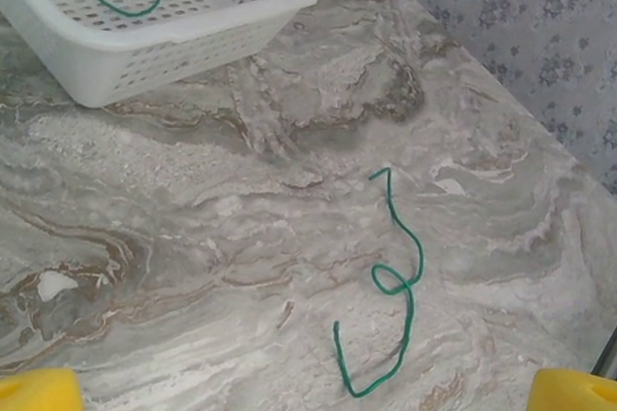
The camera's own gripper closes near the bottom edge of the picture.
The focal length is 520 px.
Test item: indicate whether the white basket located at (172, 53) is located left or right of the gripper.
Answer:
left
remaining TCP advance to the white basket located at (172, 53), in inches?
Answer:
11.9
